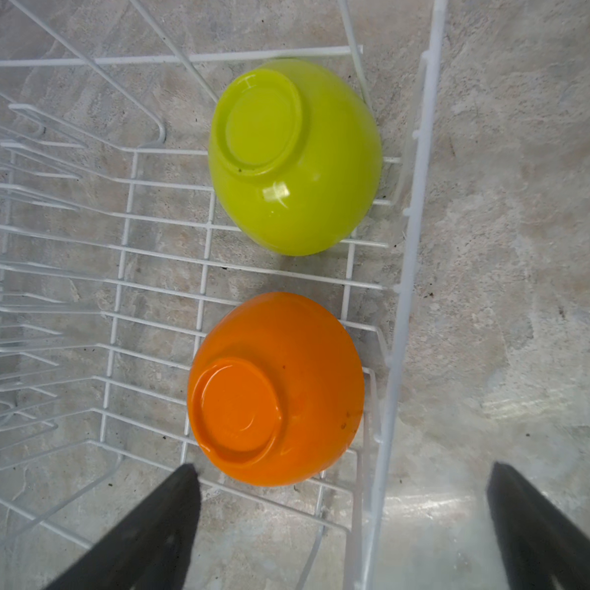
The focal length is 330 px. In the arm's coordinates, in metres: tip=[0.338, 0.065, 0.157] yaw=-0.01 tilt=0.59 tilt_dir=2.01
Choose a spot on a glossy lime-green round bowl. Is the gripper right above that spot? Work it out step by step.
Glossy lime-green round bowl: pixel (295, 150)
Spot straight below the gripper: (398, 381)
Offset right in the image ≈ -0.039 m
Offset up in the image ≈ 0.121 m
Image right, in the arm's axes = (cos(yaw), sin(yaw)) = (cos(-0.01), sin(-0.01)) = (1.000, -0.010)
Image up, in the arm's axes = (-sin(yaw), cos(yaw)) = (0.010, 1.000)
Move = offset right × image right + offset up × image up = -0.039 × (1.000, -0.010) + 0.121 × (0.010, 1.000) = (-0.038, 0.121) m
Target = tip + move = (0.338, 0.065) + (-0.038, 0.121) = (0.300, 0.186) m
Distance to move = √((-0.038)² + 0.121²) = 0.127 m
Lined up (within 0.02 m)? 0.127 ≥ 0.02, so no
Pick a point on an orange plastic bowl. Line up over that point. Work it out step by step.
Orange plastic bowl: pixel (275, 382)
Spot straight below the gripper: (398, 381)
Offset right in the image ≈ -0.054 m
Offset up in the image ≈ 0.011 m
Image right, in the arm's axes = (cos(yaw), sin(yaw)) = (cos(-0.01), sin(-0.01)) = (1.000, -0.010)
Image up, in the arm's axes = (-sin(yaw), cos(yaw)) = (0.010, 1.000)
Move = offset right × image right + offset up × image up = -0.054 × (1.000, -0.010) + 0.011 × (0.010, 1.000) = (-0.054, 0.012) m
Target = tip + move = (0.338, 0.065) + (-0.054, 0.012) = (0.284, 0.077) m
Distance to move = √((-0.054)² + 0.012²) = 0.055 m
Lined up already (within 0.02 m)? 0.055 ≥ 0.02, so no
